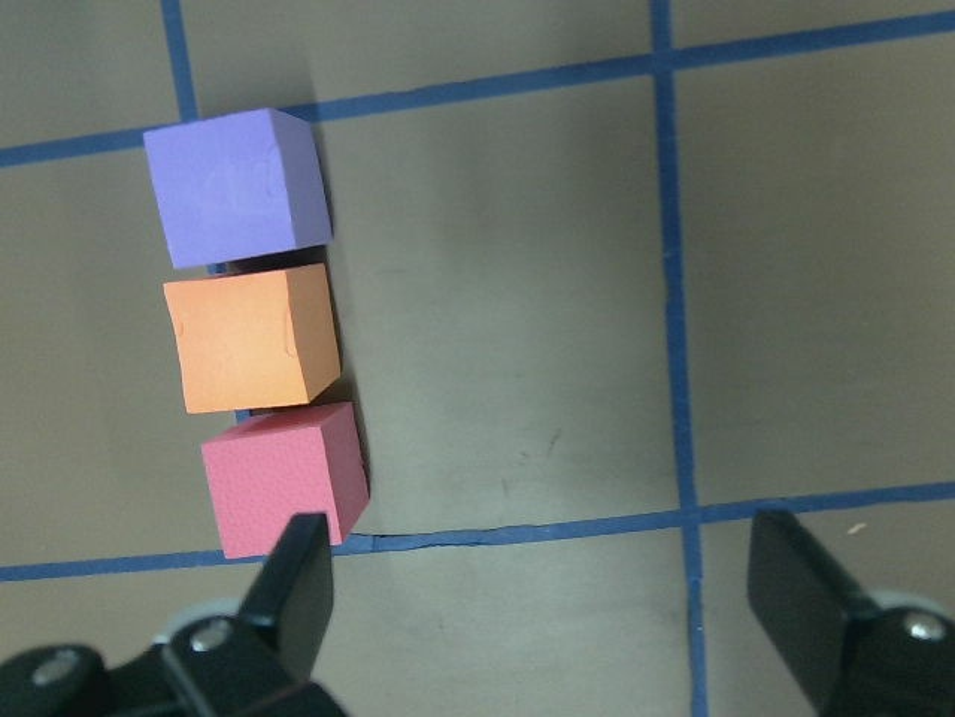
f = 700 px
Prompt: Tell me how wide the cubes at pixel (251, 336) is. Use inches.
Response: 3.0

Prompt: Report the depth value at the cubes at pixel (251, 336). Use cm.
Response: 32.0

